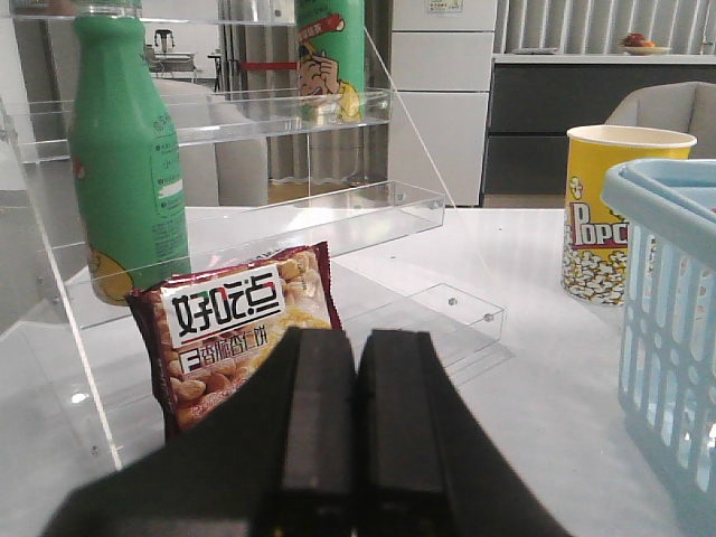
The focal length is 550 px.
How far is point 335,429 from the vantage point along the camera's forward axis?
8.1 cm

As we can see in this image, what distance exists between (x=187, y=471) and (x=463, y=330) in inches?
19.60

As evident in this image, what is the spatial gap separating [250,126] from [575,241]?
36.1cm

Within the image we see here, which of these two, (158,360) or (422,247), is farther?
(422,247)

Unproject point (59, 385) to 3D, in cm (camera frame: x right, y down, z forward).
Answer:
(-24.7, 11.7, 45.7)

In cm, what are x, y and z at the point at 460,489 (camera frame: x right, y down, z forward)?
(1.3, 3.0, 6.8)

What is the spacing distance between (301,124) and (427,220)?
0.15 meters

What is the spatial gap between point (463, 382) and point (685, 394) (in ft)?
0.58

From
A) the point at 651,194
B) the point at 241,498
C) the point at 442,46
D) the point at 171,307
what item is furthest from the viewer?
the point at 442,46

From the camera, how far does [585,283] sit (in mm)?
597

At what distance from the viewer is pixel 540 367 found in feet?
1.58

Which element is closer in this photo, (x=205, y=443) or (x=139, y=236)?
(x=205, y=443)

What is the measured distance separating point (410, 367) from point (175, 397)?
27.7 cm

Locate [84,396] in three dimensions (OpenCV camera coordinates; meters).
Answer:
(-0.219, 0.122, 0.441)

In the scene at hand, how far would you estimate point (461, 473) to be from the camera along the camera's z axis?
0.07 metres

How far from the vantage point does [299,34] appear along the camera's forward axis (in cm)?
51.9

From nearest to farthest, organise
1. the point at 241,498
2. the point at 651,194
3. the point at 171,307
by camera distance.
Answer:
1. the point at 241,498
2. the point at 651,194
3. the point at 171,307

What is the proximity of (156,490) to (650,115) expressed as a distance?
1897 millimetres

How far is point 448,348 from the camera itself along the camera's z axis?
0.51m

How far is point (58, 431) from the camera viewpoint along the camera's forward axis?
0.40 metres

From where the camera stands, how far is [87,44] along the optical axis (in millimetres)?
325

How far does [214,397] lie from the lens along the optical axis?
1.140 ft

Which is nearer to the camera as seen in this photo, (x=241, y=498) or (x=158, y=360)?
(x=241, y=498)
